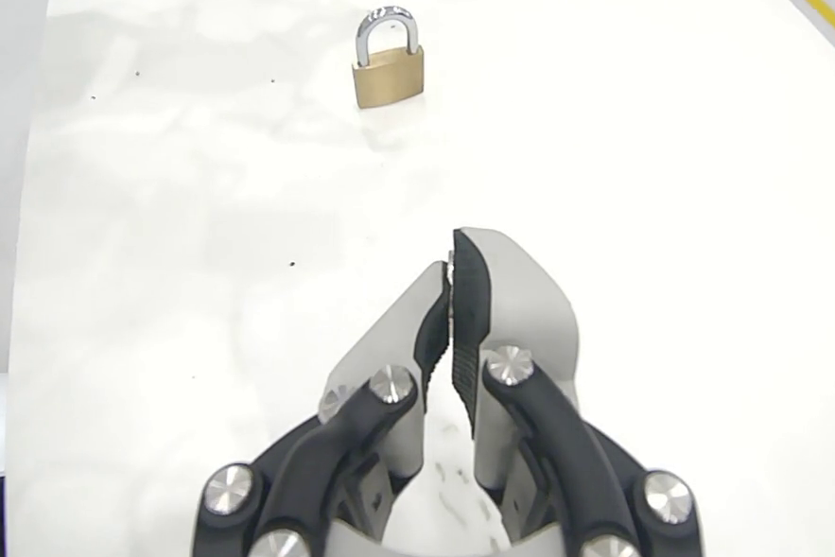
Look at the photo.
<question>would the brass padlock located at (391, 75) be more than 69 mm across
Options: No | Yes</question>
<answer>No</answer>
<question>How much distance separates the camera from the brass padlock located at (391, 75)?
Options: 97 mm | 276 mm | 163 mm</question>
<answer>276 mm</answer>
